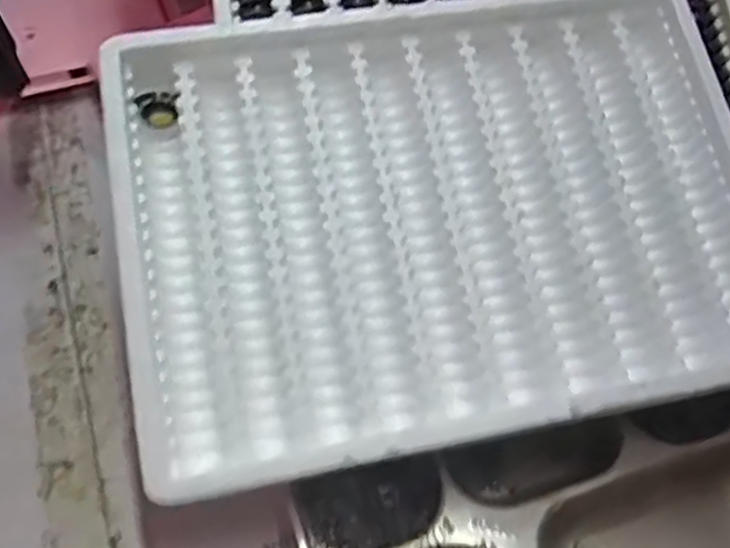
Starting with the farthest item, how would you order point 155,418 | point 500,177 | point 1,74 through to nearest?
point 1,74 → point 500,177 → point 155,418

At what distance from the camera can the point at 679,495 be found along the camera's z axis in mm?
422

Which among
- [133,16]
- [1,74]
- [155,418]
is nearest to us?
[155,418]

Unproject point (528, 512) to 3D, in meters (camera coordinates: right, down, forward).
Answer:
(0.088, 0.127, 0.383)

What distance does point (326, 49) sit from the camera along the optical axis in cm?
43.3

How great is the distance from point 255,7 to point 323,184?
15.8 cm

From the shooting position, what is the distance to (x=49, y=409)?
0.45 metres

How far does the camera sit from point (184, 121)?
411mm

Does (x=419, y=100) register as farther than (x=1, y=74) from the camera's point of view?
No

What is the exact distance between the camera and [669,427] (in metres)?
0.42

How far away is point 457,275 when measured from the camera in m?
0.39

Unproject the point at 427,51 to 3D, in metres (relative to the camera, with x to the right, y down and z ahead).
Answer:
(0.038, -0.133, 0.439)

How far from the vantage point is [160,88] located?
1.368ft

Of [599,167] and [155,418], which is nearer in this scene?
[155,418]

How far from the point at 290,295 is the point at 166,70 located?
0.15 meters

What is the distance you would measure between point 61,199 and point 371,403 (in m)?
0.32

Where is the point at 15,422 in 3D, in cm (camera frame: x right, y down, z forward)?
(-20.8, 8.9, 45.2)

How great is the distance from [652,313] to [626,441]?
0.08 meters

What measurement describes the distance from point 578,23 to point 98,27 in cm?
40.7

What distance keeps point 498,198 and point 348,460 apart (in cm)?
16.7

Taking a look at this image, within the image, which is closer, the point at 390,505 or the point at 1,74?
the point at 390,505

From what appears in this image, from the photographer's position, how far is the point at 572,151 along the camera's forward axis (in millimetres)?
430

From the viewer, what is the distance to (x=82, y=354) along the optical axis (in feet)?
1.56
